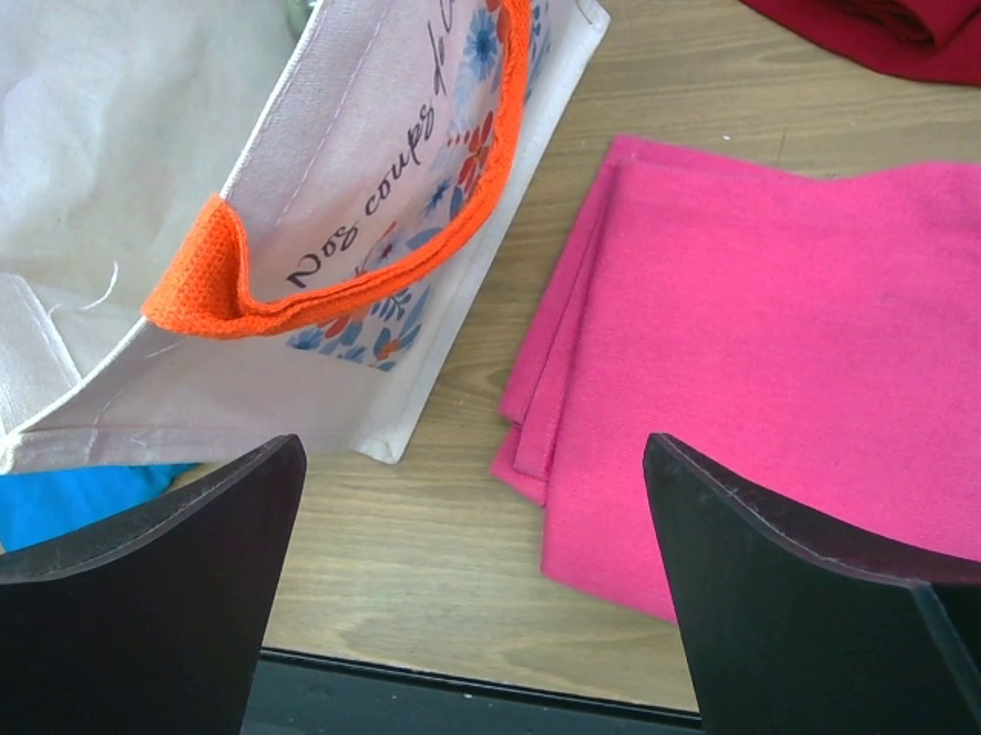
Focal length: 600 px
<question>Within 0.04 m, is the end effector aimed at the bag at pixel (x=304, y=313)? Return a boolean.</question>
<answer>false</answer>
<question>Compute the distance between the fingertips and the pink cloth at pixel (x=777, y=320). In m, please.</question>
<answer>0.248</answer>
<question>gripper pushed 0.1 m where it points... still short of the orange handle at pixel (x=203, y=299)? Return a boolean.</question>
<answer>false</answer>
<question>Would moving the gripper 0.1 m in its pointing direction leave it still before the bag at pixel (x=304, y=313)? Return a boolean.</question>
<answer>false</answer>
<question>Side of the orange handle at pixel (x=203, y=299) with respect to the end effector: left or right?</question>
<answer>left</answer>
